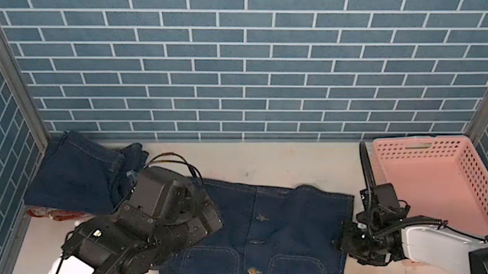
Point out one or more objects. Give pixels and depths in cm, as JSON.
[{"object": "blue denim skirt", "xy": [77, 174], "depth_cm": 106.0}]
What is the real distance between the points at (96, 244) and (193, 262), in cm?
50.0
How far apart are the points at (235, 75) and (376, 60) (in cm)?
34.6
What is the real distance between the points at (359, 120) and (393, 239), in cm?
55.8
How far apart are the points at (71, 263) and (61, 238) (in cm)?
61.4
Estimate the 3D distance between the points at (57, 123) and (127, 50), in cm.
33.3
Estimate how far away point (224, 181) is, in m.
1.132
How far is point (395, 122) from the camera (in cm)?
123.6
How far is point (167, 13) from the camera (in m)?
0.986
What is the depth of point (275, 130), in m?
1.257
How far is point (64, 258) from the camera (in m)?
0.488
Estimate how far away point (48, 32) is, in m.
1.020
